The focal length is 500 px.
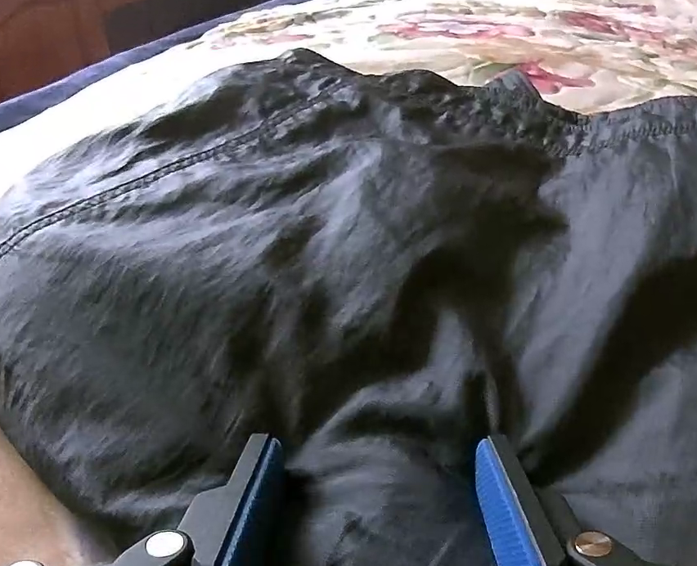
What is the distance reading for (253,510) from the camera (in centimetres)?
8.8

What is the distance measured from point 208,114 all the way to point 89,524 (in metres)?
0.228

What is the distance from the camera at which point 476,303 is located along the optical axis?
171 millimetres

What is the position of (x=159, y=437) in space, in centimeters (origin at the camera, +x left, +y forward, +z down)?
(5.3, 13.3, 4.2)

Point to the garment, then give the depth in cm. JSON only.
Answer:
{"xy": [546, 271], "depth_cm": 18.1}

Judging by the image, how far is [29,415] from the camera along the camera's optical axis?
13.6 centimetres

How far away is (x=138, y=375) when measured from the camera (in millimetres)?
147

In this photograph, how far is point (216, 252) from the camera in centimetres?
18.1

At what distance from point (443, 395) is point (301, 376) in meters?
0.041

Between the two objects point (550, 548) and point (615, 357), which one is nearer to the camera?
point (550, 548)

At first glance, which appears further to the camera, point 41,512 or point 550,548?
point 41,512

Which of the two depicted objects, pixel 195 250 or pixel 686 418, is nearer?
pixel 686 418

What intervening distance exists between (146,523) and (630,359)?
150 millimetres

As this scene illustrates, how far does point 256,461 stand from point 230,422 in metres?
0.038

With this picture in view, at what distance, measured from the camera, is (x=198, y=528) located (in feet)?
0.259

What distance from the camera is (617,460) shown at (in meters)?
0.128

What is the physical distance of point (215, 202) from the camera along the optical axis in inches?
8.47

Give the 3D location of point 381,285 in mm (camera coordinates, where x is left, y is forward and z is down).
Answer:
(-11, 168, 1)
